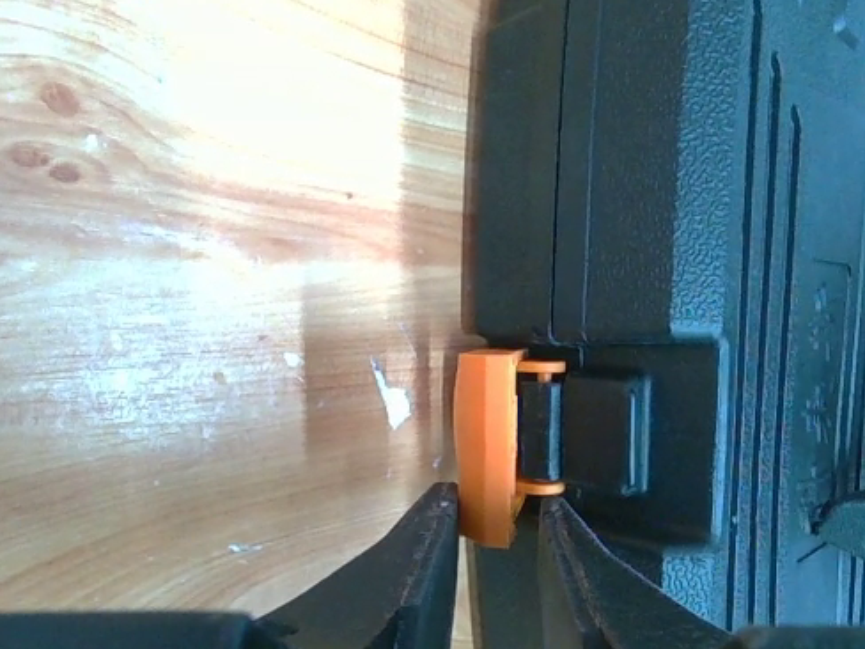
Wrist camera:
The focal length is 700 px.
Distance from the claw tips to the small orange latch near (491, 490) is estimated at 6 mm.
